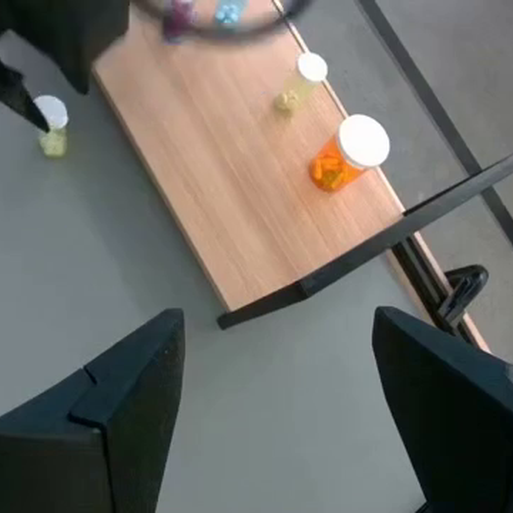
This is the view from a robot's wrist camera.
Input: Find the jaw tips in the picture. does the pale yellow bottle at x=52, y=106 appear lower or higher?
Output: higher
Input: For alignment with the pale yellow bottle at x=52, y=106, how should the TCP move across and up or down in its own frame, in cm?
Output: 15.6 cm to the left, 3.8 cm up
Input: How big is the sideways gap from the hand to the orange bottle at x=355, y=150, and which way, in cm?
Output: 7.7 cm to the right
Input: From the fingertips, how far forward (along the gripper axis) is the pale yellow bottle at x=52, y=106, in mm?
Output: ~270 mm
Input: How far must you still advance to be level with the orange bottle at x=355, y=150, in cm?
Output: ~27.5 cm
